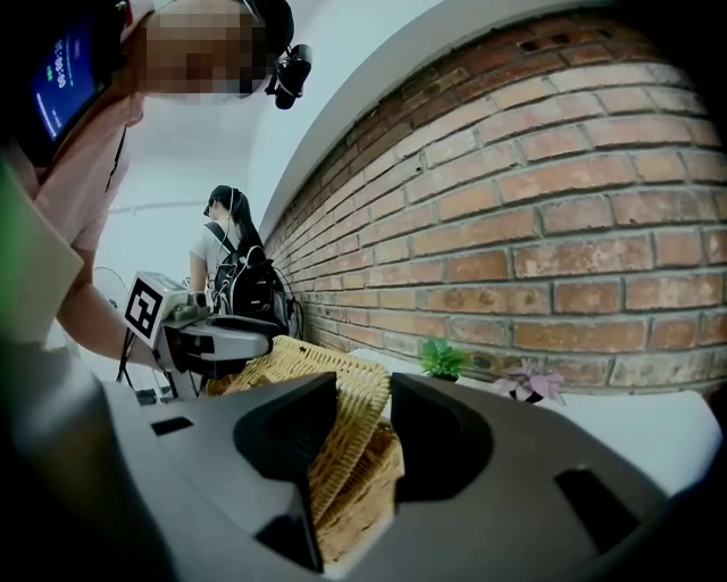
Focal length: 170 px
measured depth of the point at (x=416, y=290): 36.5 centimeters
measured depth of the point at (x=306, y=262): 80.5 centimeters
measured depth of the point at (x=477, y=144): 21.5 centimeters
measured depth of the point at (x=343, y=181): 51.1 centimeters
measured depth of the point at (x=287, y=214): 95.1 centimeters
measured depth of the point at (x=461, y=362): 23.0 centimeters
